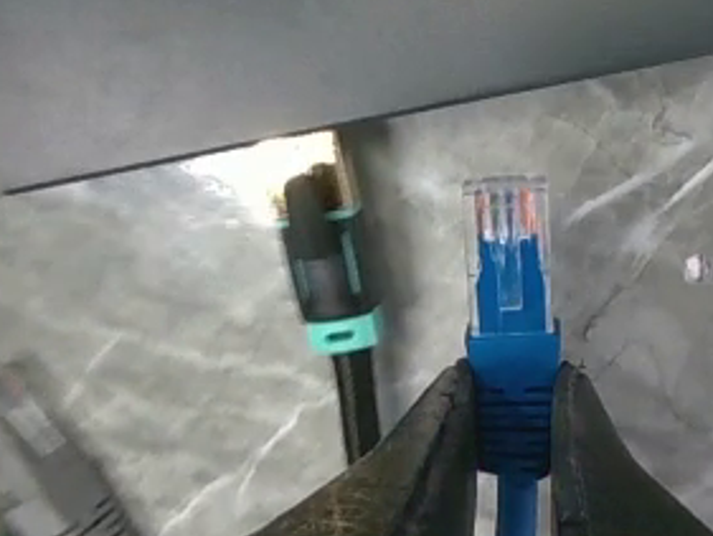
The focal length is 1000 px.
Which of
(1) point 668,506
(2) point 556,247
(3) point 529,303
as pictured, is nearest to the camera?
(1) point 668,506

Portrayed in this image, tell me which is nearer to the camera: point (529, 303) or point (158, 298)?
point (529, 303)

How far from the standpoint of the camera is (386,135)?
0.17m

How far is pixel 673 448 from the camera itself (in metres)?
0.17

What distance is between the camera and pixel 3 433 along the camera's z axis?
0.19 metres

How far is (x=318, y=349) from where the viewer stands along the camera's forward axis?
160mm

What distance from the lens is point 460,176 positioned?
0.16 m

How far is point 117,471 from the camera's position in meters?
0.19

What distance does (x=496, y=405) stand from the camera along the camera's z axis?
0.461 ft

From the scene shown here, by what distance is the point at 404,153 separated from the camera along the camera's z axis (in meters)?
0.17

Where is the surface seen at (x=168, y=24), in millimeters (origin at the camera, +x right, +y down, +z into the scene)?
(-25, -33, 142)

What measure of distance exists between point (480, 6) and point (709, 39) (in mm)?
31

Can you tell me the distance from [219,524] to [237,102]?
8.4 cm

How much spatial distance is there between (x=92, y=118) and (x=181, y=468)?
7.0 cm

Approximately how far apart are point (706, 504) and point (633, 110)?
0.233ft

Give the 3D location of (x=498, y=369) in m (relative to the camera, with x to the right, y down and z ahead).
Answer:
(0.020, 0.014, 0.139)

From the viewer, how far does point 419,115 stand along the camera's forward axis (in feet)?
0.53

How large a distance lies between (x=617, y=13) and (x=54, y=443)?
0.12m

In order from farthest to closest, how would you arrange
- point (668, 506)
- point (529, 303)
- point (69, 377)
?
point (69, 377)
point (529, 303)
point (668, 506)

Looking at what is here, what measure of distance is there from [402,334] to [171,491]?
0.173ft

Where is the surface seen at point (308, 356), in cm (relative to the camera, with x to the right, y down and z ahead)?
(-0.8, 1.5, 17.7)

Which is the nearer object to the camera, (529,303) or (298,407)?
(529,303)
